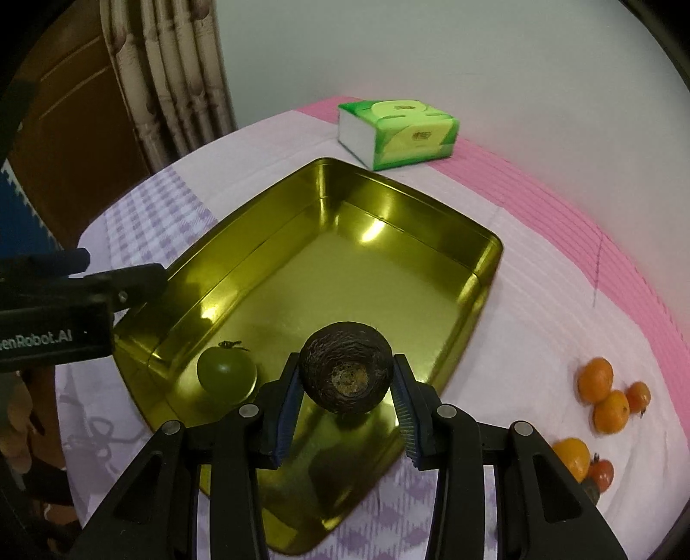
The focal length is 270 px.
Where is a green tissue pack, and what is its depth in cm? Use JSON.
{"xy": [393, 133], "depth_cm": 25.0}
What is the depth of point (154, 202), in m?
0.269
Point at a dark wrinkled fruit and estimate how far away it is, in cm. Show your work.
Location: (346, 360)
Opposite edges: (300, 367), (392, 367)
Apparent size = 392 - 300 = 92 px
Real size ≈ 3.8 cm
Distance = focal length · real size / apparent size = 270 · 3.8 / 92 = 11.2 cm
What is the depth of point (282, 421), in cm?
7.6
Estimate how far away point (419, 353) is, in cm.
17.1
